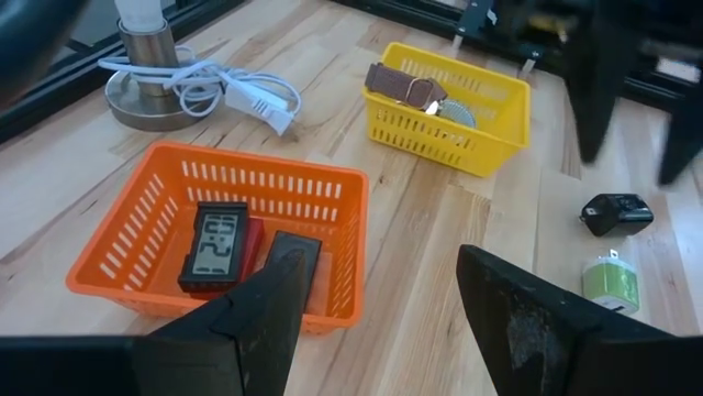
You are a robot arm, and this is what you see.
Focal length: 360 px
Operator: After a pan to centre the small digital clock at (215,244) that stops halfway, on which side of centre does the small digital clock at (215,244) remain, left or right?
Robot: left
Operator: If this image were rotated a full 360 degrees, on which side of the brown strap at (403,81) would the small digital clock at (215,244) be, right or left?
Robot: left
